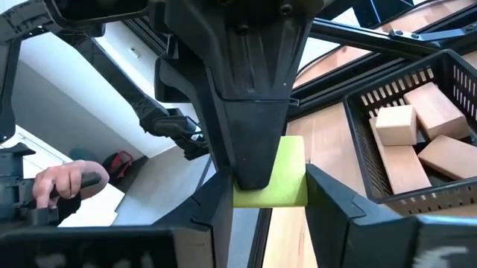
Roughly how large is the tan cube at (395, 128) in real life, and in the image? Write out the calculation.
True size: about 4.0 cm
Edge pixels: (395, 107), (396, 145)
Apparent size = sqrt((396 - 395)^2 + (145 - 107)^2) = 38 px
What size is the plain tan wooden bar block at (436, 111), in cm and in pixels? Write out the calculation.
True size: about 6.2 cm
Edge pixels: (421, 86), (452, 137)
Apparent size = sqrt((452 - 421)^2 + (137 - 86)^2) = 60 px
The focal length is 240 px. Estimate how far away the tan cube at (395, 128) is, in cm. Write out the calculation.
Distance from the camera = focal length * true size / apparent size = 240 * 4.0 / 38 = 25.3 cm
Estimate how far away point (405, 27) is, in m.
0.409
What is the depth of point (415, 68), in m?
0.265
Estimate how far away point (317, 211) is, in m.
0.079
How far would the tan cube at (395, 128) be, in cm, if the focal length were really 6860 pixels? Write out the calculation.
Distance from the camera = focal length * true size / apparent size = 6860 * 4.0 / 38 = 722.1 cm
